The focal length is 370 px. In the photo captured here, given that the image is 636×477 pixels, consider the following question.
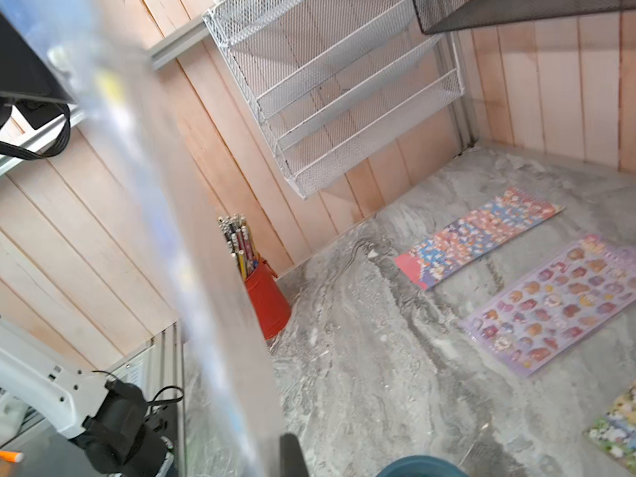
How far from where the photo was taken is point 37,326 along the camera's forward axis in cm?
68.4

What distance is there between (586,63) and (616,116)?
79 mm

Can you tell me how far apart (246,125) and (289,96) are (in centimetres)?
9.5

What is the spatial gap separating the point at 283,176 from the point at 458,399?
1.364 ft

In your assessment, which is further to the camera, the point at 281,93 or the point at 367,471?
the point at 281,93

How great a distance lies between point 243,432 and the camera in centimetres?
7.4

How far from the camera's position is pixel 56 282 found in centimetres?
66.8

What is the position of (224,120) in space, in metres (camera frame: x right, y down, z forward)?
(-0.174, -0.200, 0.651)

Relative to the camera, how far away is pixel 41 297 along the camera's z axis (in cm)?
66.7

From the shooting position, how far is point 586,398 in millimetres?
367

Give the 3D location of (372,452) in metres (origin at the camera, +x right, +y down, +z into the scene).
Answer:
(0.058, 0.222, 0.409)

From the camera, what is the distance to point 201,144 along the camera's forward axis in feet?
2.138

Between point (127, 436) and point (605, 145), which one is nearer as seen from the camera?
point (127, 436)

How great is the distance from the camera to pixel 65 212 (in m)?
0.628

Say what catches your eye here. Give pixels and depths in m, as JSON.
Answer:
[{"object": "lilac sheet", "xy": [568, 299], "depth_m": 0.449}, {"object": "red-blue sheet", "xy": [478, 238], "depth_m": 0.583}]

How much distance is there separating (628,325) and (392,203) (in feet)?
1.375

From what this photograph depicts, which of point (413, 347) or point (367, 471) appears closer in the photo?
point (367, 471)

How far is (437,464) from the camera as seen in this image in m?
0.327
